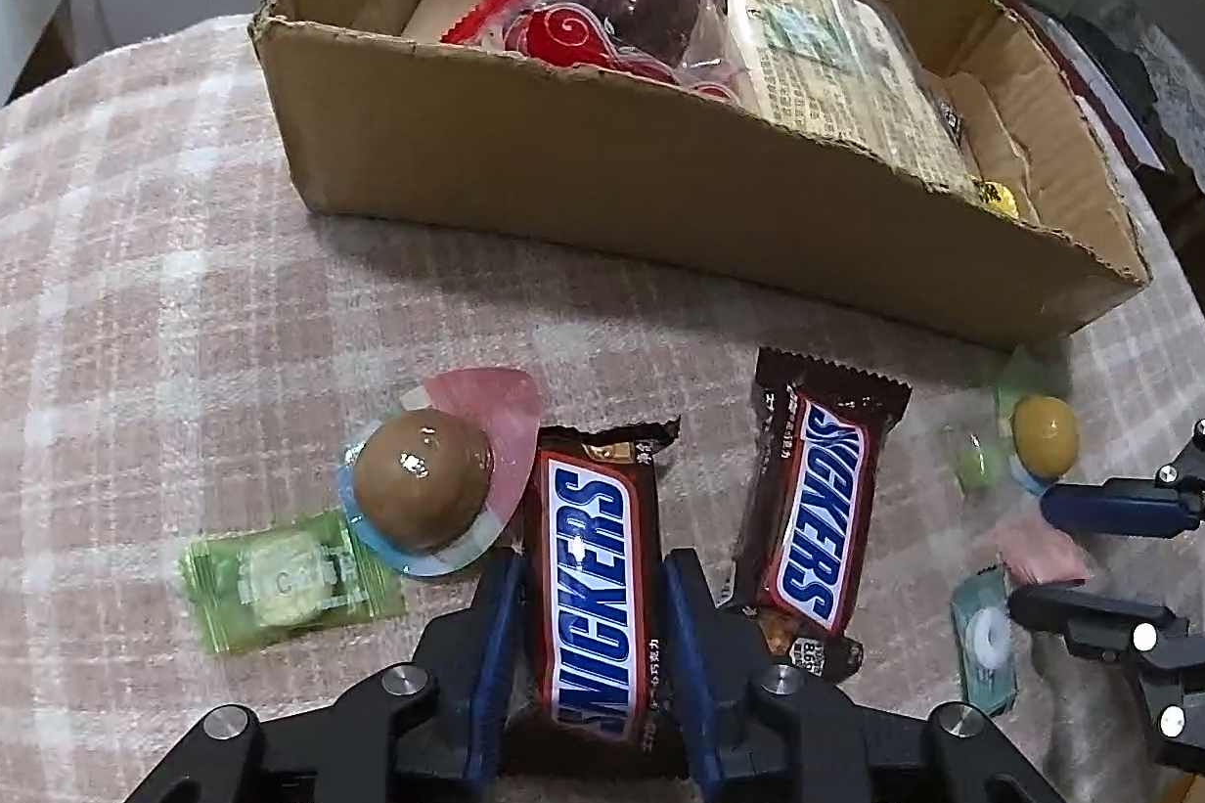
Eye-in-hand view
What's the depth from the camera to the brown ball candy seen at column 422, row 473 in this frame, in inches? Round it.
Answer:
4 in.
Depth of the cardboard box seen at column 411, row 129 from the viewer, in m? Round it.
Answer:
0.11 m.
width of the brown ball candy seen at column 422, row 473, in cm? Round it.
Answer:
3 cm.
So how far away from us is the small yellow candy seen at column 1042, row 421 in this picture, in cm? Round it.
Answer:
16 cm.
